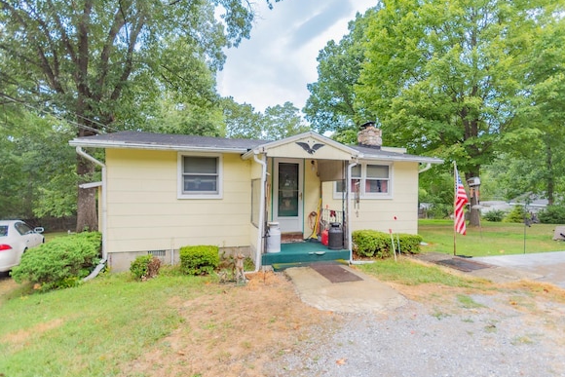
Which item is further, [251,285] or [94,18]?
[94,18]

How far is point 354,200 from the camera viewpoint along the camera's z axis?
306 inches

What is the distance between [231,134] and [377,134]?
59.4ft

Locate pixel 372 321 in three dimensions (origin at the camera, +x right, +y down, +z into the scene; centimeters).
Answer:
(118, 175, 358)

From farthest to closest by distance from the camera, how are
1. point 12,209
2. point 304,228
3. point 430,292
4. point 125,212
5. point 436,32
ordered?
point 12,209 > point 436,32 > point 304,228 > point 125,212 > point 430,292

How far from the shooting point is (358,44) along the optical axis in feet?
58.9

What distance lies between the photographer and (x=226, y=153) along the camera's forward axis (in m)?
7.00

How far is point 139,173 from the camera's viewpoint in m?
6.42

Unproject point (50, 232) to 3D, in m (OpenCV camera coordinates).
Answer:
(-14.40, 2.74, 17.44)

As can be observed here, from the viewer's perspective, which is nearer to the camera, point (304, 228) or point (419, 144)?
point (304, 228)

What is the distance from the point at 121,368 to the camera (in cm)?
271

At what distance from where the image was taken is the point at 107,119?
10462 mm

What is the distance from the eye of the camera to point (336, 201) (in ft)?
26.1

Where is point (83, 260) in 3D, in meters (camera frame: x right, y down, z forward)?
(-4.13, 1.50, 5.82)

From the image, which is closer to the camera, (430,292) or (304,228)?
(430,292)

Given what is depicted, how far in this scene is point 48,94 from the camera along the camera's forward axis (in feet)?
33.4

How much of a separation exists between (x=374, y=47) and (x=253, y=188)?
36.1ft

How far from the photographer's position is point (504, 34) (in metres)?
12.1

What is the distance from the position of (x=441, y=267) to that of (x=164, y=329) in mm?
5898

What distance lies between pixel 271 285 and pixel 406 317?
2352mm

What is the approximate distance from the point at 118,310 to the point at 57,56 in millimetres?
10080

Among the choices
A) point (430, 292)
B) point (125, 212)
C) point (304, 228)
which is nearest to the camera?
point (430, 292)

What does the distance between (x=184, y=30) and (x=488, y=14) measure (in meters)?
13.3
